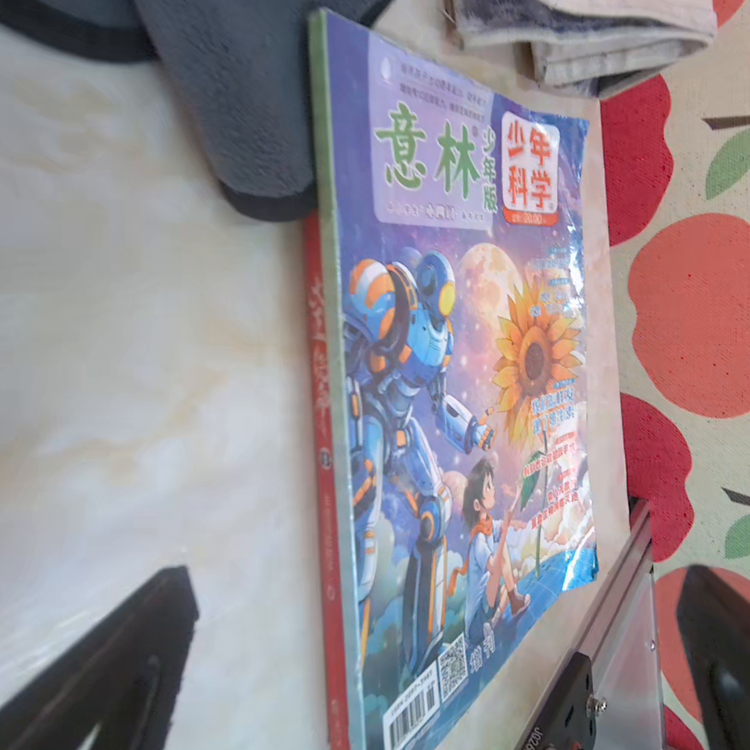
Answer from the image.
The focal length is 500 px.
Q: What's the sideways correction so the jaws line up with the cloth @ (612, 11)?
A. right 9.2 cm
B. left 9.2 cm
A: A. right 9.2 cm
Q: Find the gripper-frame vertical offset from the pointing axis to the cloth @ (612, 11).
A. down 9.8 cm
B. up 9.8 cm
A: B. up 9.8 cm
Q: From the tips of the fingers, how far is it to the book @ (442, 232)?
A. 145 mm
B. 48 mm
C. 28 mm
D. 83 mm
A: A. 145 mm
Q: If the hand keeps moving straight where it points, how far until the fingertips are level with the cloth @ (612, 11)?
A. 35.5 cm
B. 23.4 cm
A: B. 23.4 cm
